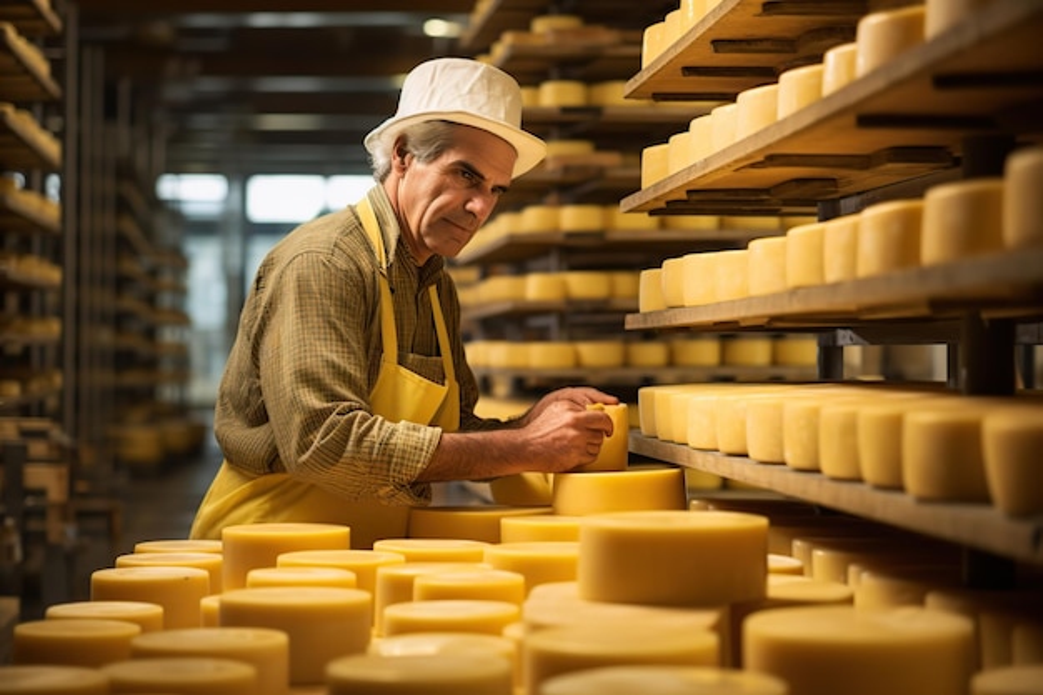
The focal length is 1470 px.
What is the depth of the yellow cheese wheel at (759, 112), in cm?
280.9
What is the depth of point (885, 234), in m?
2.119
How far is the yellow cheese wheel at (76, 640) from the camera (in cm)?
221.5
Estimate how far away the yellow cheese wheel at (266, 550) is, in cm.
289.6
